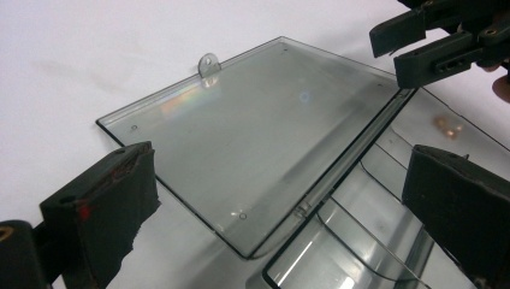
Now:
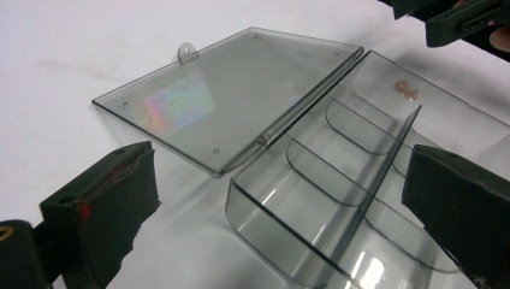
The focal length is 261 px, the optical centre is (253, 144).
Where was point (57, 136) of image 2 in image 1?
[53, 164]
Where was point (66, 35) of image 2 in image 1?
[73, 31]
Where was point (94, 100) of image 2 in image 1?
[98, 120]
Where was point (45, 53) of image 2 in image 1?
[47, 53]
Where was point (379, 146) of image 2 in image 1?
hidden
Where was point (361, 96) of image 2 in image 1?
[397, 132]
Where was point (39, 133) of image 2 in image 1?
[32, 158]
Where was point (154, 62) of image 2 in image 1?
[171, 72]
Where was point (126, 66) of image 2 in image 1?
[139, 77]
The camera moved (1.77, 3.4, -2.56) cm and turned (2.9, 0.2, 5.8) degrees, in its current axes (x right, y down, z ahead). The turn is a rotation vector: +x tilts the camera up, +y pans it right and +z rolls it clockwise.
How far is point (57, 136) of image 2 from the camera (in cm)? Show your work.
Match in image 1: (53, 164)
Lens distortion: small
Without the rotation = (53, 164) rotated by (-2.9, -0.2, -5.8) degrees = (54, 198)
Parallax in y = 198 - 136 = 62 px
Pixels from centre = 198 - 144 = 54 px
Depth = (focal length × move down - pixels from centre × move ahead) / parallax = (261 × 3.4 - 54 × (-2.56)) / 62 = (887.4 - (-138.24)) / 62 = 1025.64 / 62 = 16.5 cm
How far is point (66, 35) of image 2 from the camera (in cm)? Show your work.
Match in image 1: (73, 31)
Lens distortion: small
Without the rotation = (73, 31) rotated by (-2.9, -0.2, -5.8) degrees = (65, 64)
Parallax in y = 64 - 35 = 29 px
Pixels from centre = 64 - 144 = -80 px
Depth = (focal length × move down - pixels from centre × move ahead) / parallax = (261 × 3.4 - (-80) × (-2.56)) / 29 = (887.4 - 204.8) / 29 = 682.6 / 29 = 23.5 cm
